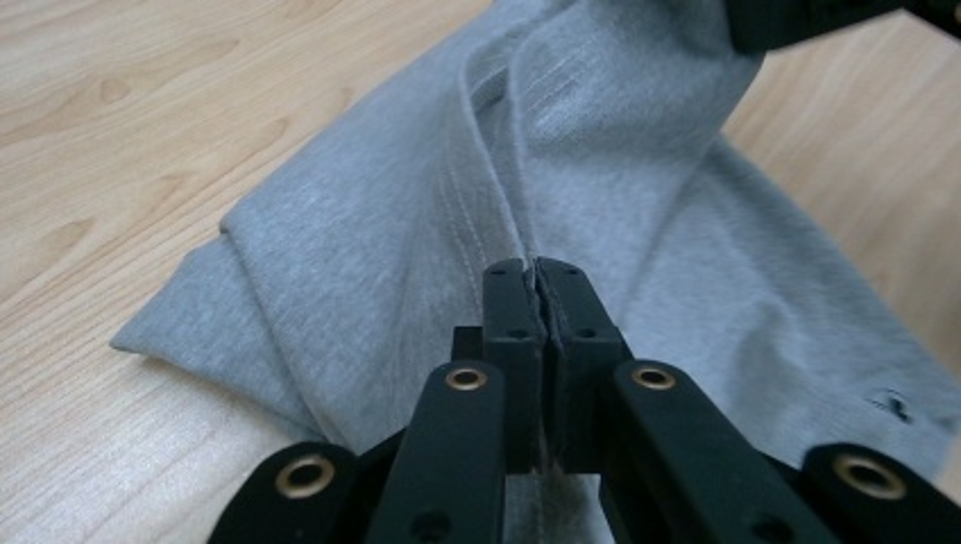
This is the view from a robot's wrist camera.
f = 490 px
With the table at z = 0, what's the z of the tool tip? About 6.4 cm
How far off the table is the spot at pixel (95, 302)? About 0.0 cm
